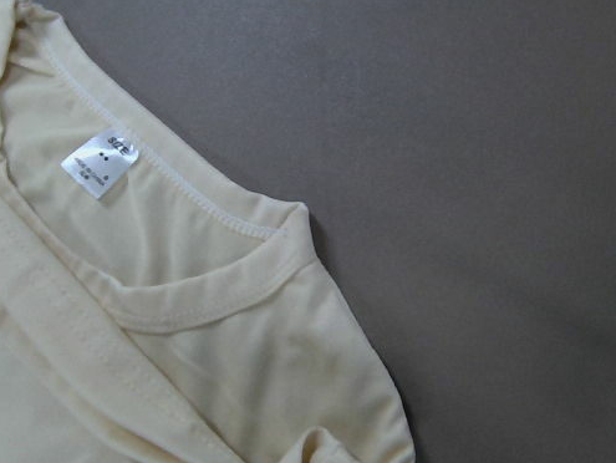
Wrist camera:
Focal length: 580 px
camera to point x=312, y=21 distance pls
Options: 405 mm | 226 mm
226 mm

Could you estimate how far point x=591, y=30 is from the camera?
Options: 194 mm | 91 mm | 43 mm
194 mm

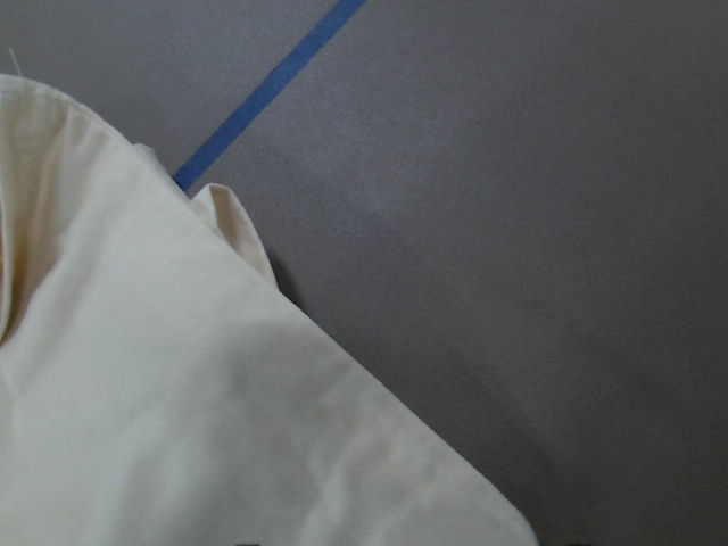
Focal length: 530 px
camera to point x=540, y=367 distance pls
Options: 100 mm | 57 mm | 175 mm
175 mm

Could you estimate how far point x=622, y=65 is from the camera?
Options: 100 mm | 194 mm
194 mm

